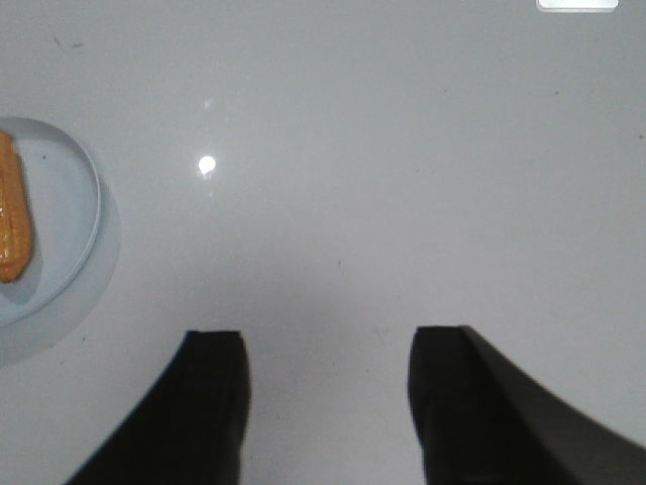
Less than 340 mm from the camera: is that where point [43, 68] is?
(1) No
(2) Yes
=> 1
Depth-wise, point [143, 152] or point [519, 311]: which comes first?
(1) point [519, 311]
(2) point [143, 152]
=> 1
Now determine: point [303, 64] or point [96, 369], which is farther from the camera?
(1) point [303, 64]
(2) point [96, 369]
=> 1
Work out how far point [574, 233] is from the camera's viewpoint.
(1) 402 mm
(2) 195 mm
=> 1
